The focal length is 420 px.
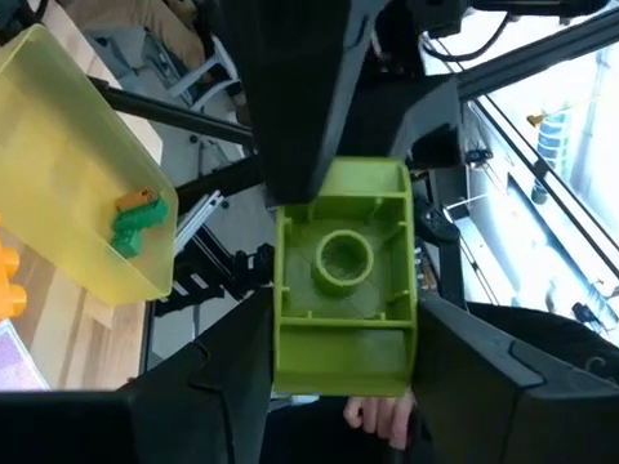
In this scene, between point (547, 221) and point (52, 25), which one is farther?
point (547, 221)

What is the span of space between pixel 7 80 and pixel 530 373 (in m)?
0.537

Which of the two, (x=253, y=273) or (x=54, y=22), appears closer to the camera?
(x=54, y=22)

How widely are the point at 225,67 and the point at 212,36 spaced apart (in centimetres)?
15.8

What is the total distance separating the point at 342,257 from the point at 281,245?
0.016 metres

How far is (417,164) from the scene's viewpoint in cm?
21.2

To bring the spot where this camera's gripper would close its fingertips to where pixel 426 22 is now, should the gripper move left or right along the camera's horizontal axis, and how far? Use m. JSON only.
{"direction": "right", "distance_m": 0.034}

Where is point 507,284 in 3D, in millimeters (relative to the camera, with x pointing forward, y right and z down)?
(4653, 2203, 581)

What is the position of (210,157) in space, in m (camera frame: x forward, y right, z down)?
(3.479, -0.824, -0.619)

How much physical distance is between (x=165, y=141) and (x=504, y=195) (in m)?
3.514

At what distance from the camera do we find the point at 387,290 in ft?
0.340

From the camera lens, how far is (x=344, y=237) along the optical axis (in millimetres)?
101

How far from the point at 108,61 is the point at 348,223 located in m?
2.708

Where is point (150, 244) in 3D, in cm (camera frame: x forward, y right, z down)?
(51.0, -19.6, 1.5)

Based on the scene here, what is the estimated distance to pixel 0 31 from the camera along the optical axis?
1.392 ft

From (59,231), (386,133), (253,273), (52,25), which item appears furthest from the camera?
(253,273)

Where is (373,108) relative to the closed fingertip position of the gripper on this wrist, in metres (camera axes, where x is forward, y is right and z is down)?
(0.036, 0.013, -0.063)

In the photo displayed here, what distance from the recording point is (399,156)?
0.142m

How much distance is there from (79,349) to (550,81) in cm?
333.4

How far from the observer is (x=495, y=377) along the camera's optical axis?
0.063m

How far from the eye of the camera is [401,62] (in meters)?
0.162

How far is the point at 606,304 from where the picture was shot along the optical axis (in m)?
3.428

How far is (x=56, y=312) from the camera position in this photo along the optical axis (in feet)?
1.266

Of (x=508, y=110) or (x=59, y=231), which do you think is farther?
(x=508, y=110)

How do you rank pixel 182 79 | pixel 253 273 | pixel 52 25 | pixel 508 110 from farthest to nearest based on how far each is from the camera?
pixel 508 110, pixel 182 79, pixel 253 273, pixel 52 25

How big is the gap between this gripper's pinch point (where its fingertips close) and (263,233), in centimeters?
438.6

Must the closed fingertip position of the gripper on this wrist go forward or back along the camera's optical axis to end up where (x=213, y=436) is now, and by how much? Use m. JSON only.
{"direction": "back", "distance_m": 0.055}
